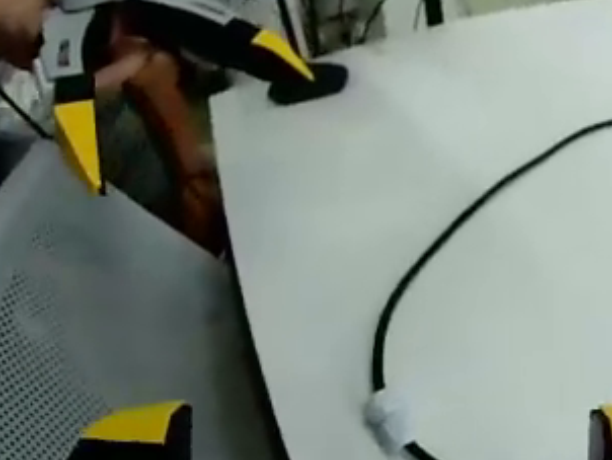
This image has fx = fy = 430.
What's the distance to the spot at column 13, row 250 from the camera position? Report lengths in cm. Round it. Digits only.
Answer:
20
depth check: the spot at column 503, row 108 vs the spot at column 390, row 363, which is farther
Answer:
spot at column 503, row 108
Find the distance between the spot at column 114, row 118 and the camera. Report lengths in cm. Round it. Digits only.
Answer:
63
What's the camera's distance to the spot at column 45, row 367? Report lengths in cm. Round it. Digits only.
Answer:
19
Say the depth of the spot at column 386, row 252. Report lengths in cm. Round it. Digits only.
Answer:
30
